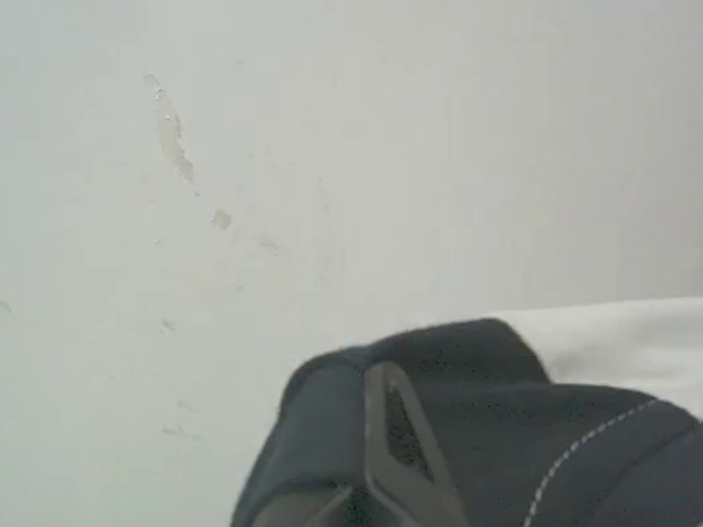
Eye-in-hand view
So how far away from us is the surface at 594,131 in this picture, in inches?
26.3 in
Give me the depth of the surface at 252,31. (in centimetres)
54.6 cm
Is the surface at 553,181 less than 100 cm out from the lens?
yes
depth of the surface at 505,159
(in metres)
0.633 m
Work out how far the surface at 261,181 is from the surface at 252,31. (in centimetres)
12.1 cm
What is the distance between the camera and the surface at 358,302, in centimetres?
59.5 cm
